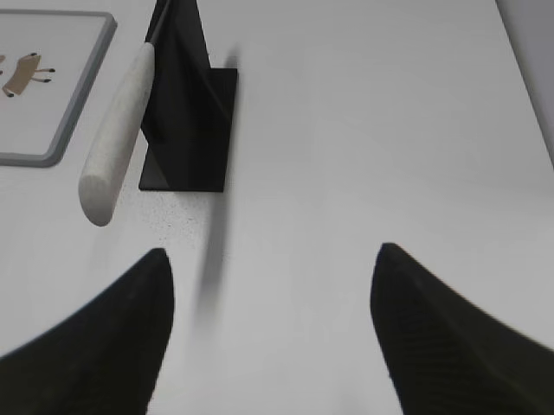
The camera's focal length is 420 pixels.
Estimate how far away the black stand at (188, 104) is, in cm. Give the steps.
Real span ≈ 16.2 cm
Edge pixels: (179, 190), (199, 18)
Apparent span = sqrt((199 - 179)^2 + (190 - 18)^2) = 173 px
Depth = focal length * real span / apparent span = 420 * 16.2 / 173 = 39.3 cm
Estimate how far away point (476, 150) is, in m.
0.402
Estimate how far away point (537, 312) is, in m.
0.326
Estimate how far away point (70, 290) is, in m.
0.344
